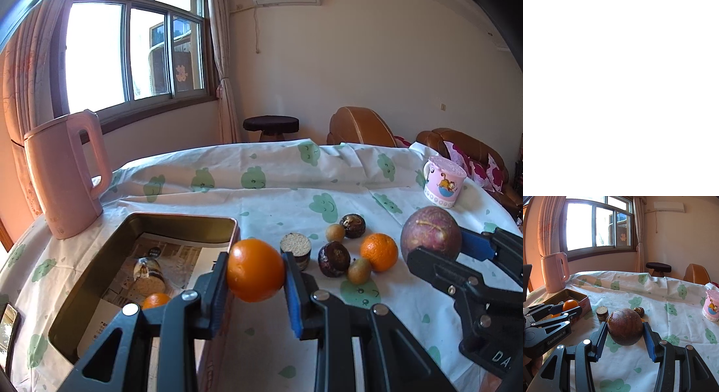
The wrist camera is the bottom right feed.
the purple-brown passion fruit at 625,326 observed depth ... 0.095 m
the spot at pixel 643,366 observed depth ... 0.126 m
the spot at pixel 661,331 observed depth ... 0.198 m
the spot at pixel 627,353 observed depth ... 0.157 m
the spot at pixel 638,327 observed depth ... 0.098 m
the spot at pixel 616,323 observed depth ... 0.098 m
